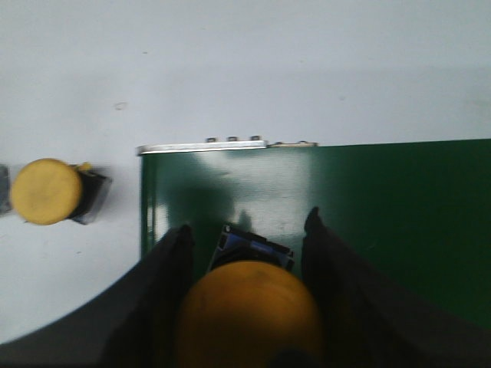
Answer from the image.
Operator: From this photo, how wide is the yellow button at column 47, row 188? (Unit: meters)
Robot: About 0.037 m
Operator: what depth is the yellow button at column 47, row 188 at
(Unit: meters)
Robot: About 0.218 m
